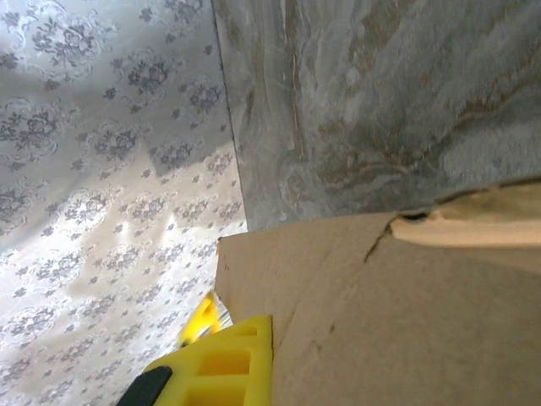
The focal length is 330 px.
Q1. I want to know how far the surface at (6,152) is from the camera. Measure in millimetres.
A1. It's roughly 303 mm from the lens.

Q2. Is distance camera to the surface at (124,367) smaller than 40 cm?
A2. No.

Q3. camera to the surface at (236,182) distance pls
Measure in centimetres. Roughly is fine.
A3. I'd estimate 58 cm.

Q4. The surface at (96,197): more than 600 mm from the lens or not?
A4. No.

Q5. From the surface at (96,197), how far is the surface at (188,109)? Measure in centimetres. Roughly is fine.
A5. Around 16 cm, point to point.

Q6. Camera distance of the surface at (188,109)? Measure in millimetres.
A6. 426 mm.

